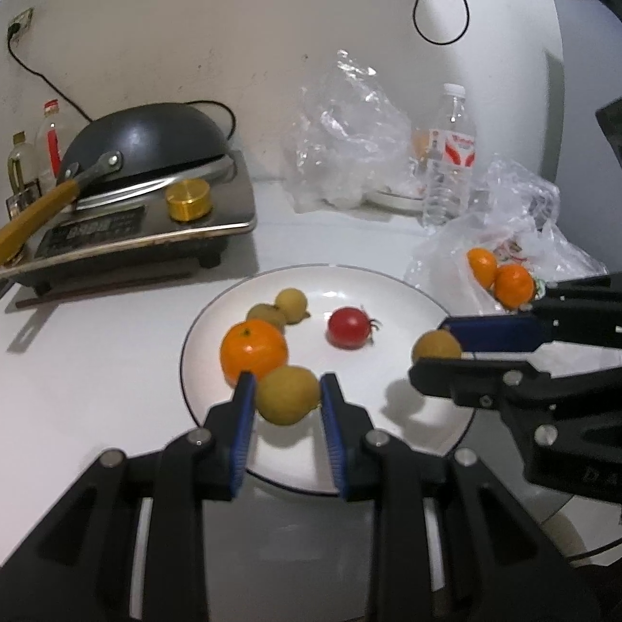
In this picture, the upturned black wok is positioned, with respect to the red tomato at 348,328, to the left.
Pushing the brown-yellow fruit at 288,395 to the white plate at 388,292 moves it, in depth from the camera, farther
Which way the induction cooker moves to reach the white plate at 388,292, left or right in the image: right.
